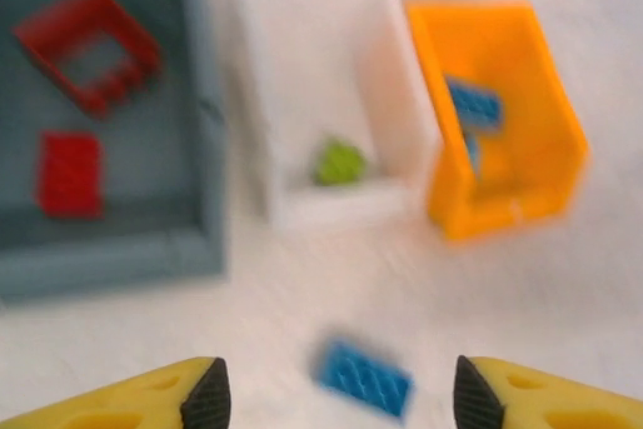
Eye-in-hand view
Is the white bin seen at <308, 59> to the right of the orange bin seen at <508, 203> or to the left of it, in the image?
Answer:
left
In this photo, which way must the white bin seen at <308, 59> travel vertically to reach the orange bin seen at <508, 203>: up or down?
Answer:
down
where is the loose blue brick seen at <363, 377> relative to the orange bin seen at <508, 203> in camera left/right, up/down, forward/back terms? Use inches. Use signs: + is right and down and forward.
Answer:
-4.6, 4.7, -1.9
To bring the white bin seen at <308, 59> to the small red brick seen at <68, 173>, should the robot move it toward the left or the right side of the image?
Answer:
left
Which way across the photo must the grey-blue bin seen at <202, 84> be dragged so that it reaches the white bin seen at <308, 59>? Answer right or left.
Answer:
right
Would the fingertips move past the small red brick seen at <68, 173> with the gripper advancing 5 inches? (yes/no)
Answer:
No.
